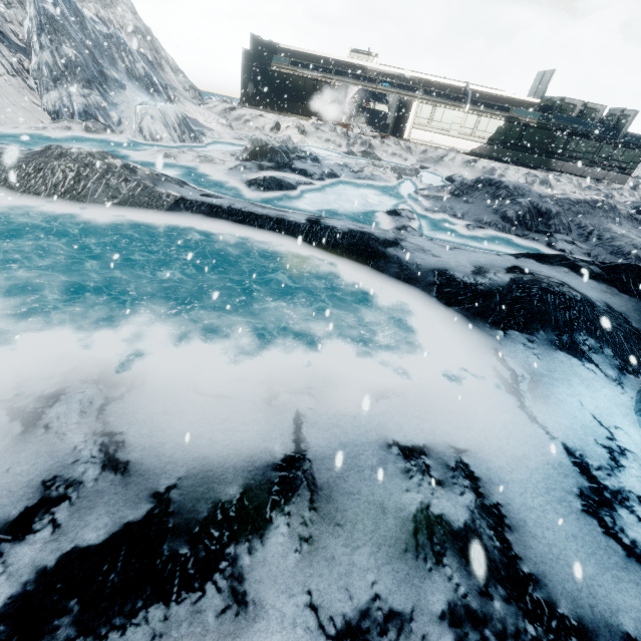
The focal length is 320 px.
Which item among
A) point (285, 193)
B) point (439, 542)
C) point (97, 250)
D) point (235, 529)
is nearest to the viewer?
point (235, 529)

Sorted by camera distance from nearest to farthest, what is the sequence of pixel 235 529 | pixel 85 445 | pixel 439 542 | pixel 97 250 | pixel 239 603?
1. pixel 239 603
2. pixel 235 529
3. pixel 439 542
4. pixel 85 445
5. pixel 97 250

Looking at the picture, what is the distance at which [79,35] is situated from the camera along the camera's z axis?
15.7m

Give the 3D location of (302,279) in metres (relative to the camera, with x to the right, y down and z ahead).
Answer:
(-0.41, -0.94, 7.30)

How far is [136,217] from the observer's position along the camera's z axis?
8.08 metres

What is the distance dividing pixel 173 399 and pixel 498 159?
31.5 metres

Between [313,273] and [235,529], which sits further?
[313,273]

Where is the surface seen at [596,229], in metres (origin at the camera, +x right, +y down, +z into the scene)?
(11.24, -3.73, 13.11)

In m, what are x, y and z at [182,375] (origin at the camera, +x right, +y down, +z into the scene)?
(-1.88, 0.75, 4.36)

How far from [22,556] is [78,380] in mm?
1981

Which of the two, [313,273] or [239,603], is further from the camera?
[313,273]

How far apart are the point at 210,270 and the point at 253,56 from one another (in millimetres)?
27411

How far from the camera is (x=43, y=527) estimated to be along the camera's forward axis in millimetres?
2578

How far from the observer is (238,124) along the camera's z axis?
21.9 metres

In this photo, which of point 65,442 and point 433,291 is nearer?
point 65,442

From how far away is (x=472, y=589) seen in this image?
2.60 metres

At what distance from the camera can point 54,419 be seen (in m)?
3.41

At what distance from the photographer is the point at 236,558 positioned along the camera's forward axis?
8.25ft

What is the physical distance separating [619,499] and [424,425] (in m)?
2.20

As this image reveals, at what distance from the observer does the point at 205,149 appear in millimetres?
16203

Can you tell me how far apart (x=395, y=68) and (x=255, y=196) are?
2426 cm

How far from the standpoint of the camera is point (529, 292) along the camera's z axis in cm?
699

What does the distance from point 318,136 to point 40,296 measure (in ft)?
72.7
